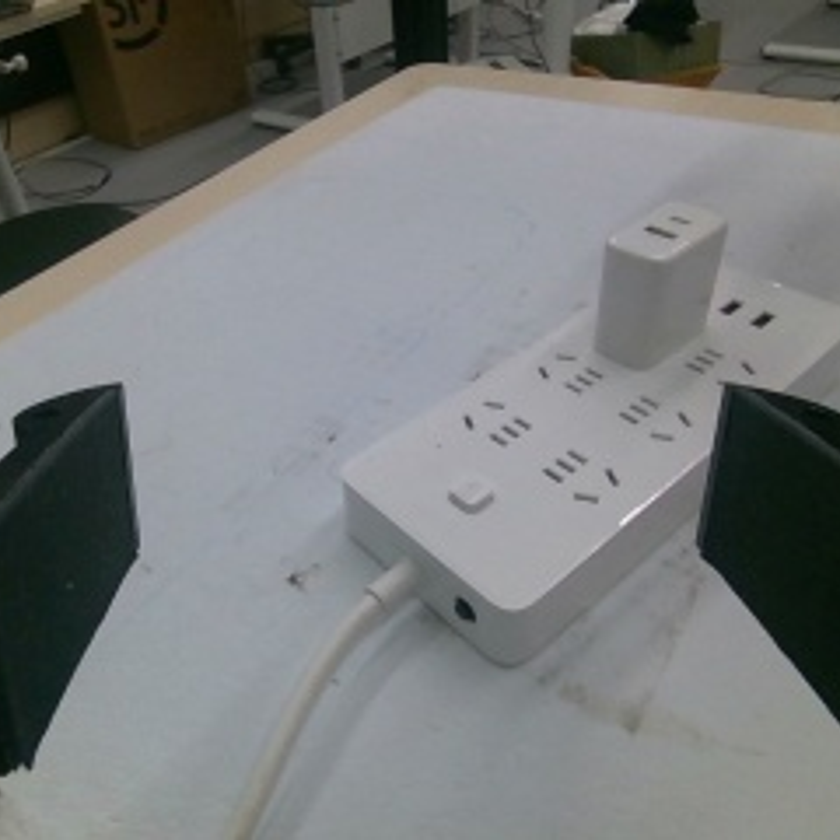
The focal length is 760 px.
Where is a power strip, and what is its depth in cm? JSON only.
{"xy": [533, 488], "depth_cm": 25.7}
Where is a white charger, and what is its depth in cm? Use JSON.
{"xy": [663, 260], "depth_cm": 27.2}
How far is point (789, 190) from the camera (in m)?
0.462
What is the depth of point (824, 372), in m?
0.302
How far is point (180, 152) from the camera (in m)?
2.552
